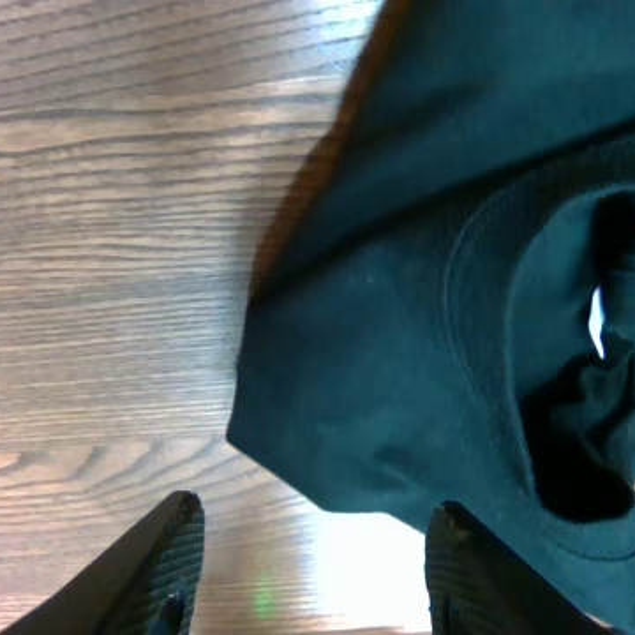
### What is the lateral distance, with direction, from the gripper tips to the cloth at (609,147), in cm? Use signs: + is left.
-9.2

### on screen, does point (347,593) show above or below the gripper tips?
below

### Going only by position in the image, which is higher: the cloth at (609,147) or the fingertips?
the cloth at (609,147)

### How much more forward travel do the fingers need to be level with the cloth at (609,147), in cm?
11.6

